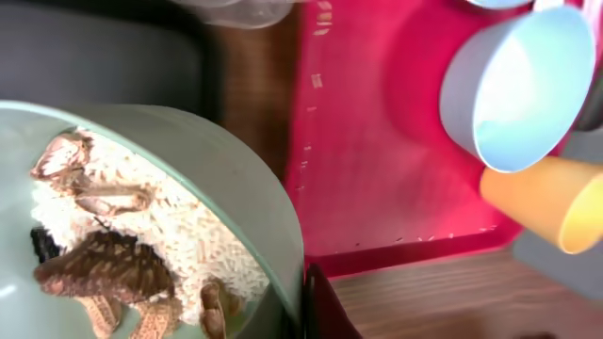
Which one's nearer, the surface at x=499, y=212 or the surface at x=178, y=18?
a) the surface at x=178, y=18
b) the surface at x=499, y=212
a)
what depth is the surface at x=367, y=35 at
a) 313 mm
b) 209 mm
b)
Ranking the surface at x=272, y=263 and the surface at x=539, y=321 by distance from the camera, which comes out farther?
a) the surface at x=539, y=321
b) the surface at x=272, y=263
a)
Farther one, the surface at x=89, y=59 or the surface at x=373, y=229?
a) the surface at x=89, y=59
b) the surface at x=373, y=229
b)
